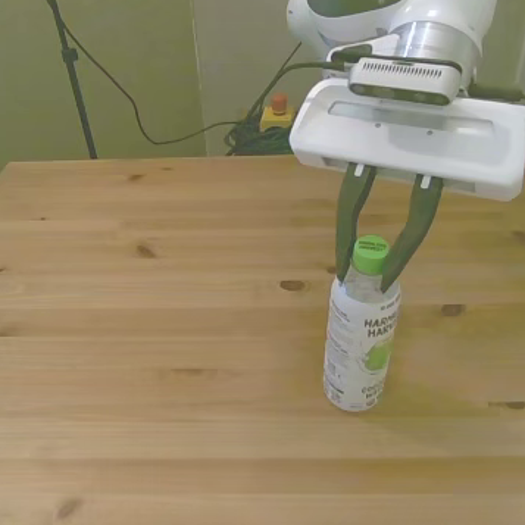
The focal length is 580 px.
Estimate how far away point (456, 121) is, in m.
0.478
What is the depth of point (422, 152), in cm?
47.4
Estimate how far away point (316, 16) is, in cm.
55.4
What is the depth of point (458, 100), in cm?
48.2
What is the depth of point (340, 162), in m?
0.530
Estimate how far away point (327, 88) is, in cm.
52.5
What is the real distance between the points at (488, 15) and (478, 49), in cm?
3.8
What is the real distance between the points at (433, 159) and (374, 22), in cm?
15.1
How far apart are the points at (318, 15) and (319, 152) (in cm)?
14.0
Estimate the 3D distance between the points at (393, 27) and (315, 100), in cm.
9.6
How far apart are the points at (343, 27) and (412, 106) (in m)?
0.111
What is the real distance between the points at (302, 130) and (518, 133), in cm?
18.0
